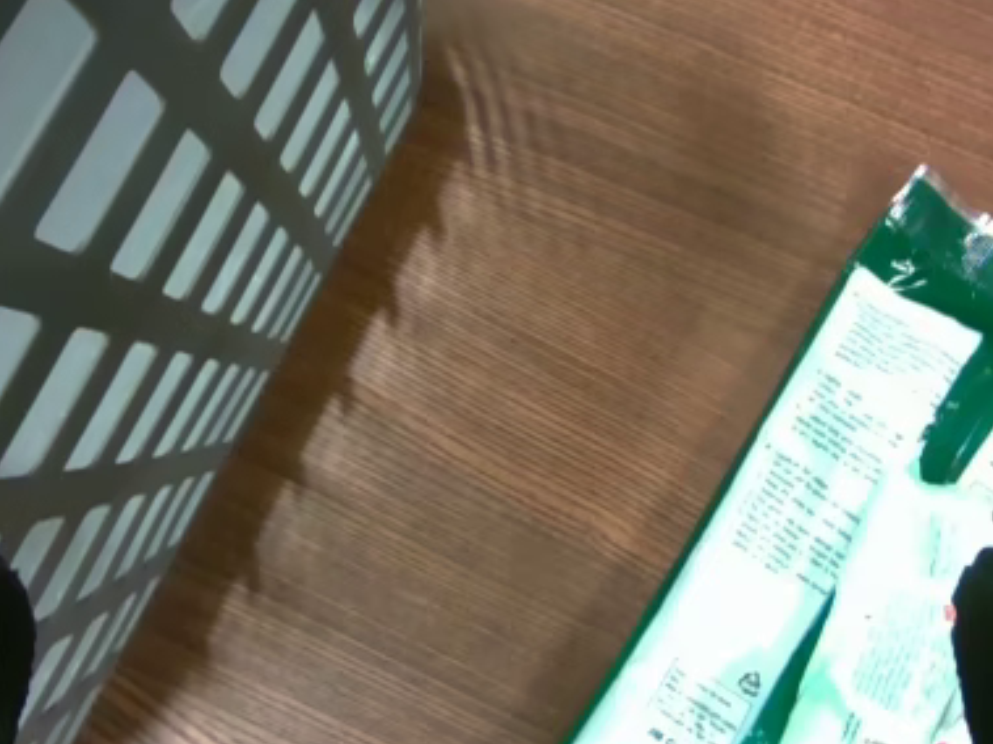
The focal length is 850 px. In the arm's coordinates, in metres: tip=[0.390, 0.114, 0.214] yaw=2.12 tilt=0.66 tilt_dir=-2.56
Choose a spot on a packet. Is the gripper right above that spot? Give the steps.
Packet: pixel (957, 323)
Where the gripper would land: (525, 515)
Offset right in the image: about 0.164 m
Offset up in the image: about 0.072 m
Image right, in the arm's axes = (cos(yaw), sin(yaw)) = (cos(2.12), sin(2.12)) = (-0.522, 0.853)
Image up, in the arm's axes = (-sin(yaw), cos(yaw)) = (-0.853, -0.522)
Move = offset right * image right + offset up * image up = 0.164 * (-0.522, 0.853) + 0.072 * (-0.853, -0.522) = (-0.147, 0.102) m
Goal = tip + move = (0.390, 0.114) + (-0.147, 0.102) = (0.243, 0.216) m
Distance to move = sqrt((-0.147)^2 + 0.102^2) = 0.179 m
Lined up (within 0.02 m)? 0.179 >= 0.02, so no
